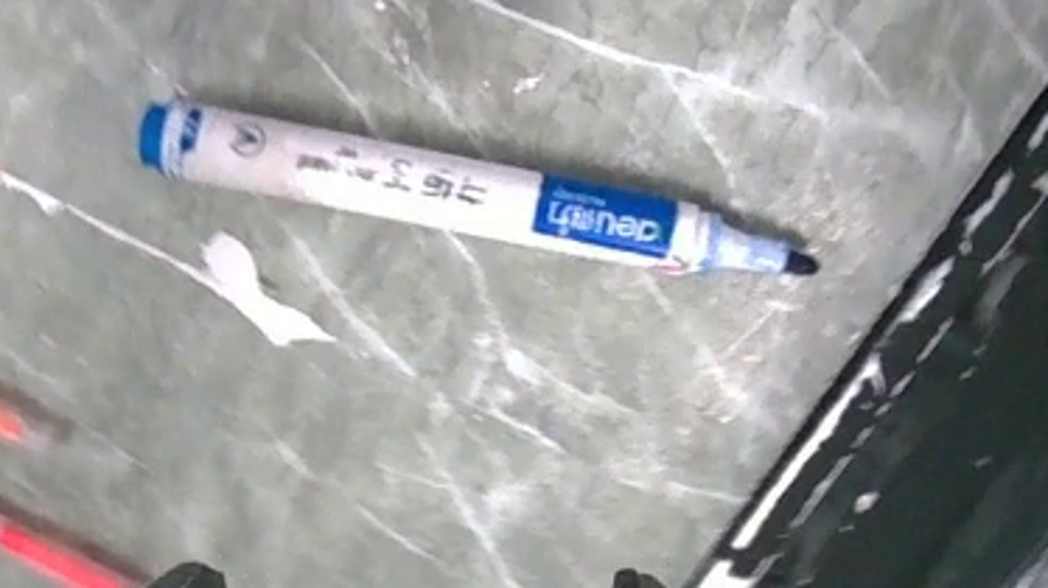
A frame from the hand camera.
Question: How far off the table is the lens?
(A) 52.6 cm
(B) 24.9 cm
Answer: (B) 24.9 cm

